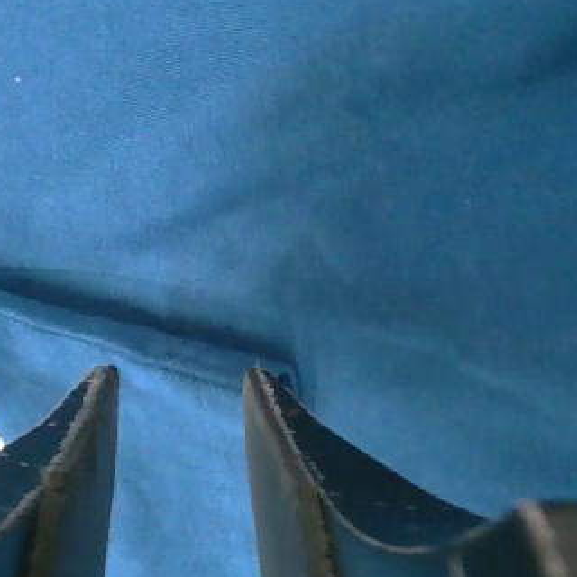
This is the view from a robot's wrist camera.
With the gripper as reference, the blue cloth at pixel (406, 150) sits to the right.
The approach-axis offset between the TCP and the blue cloth at pixel (406, 150) is 3.0 cm.
